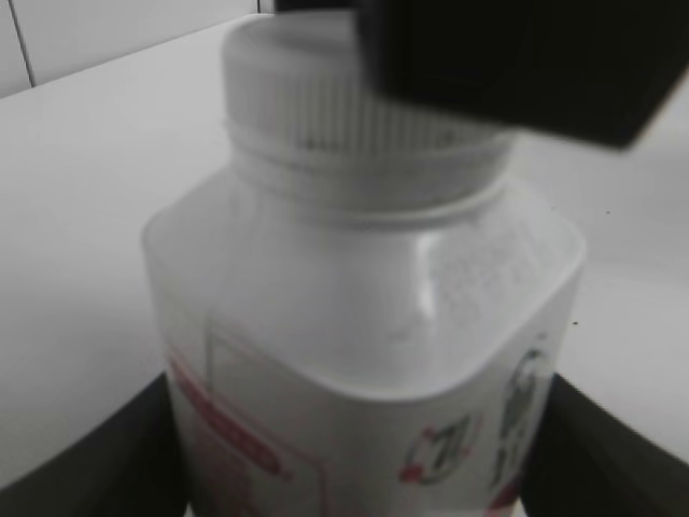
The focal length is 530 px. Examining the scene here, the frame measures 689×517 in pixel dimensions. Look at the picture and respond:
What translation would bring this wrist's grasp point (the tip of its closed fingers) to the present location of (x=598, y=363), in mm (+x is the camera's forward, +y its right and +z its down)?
(122, 112, 20)

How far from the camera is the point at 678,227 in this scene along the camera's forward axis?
1.104 feet

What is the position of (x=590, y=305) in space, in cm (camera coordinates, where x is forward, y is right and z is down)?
(27.4, 12.6, 3.3)

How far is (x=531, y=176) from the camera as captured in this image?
384 millimetres

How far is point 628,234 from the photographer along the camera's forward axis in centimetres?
32.9

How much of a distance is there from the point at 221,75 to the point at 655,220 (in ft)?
1.276

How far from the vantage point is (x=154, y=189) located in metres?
0.355

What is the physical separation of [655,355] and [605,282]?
2.05 inches

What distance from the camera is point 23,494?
0.070m

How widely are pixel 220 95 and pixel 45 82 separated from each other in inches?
6.63

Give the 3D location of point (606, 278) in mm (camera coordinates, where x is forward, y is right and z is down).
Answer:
(292, 144, 21)

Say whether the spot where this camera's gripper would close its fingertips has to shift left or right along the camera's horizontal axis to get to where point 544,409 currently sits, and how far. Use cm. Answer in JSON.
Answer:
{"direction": "right", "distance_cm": 3.4}

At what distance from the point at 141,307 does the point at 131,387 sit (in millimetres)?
49

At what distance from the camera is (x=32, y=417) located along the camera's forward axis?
0.210 metres

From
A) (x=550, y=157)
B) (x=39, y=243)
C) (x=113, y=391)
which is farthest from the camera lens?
(x=550, y=157)

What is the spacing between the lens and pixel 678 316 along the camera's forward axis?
0.269m

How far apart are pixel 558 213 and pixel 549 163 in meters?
0.076

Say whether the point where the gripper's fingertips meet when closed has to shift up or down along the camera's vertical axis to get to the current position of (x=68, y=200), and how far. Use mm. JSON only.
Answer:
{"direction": "up", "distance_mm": 61}

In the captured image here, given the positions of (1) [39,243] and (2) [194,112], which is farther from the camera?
(2) [194,112]

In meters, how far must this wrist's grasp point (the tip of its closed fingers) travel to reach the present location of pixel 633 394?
0.164

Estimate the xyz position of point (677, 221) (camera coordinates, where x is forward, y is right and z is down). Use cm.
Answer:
(34.3, 21.3, -1.2)

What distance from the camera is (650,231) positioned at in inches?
13.07

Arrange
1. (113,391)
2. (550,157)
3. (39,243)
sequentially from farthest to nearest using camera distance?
(550,157) → (39,243) → (113,391)

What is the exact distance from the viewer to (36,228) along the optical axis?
313 millimetres

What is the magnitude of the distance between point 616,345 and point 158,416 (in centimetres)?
22.7

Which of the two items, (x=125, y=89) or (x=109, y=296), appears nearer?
(x=109, y=296)

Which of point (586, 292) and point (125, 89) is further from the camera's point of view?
point (125, 89)
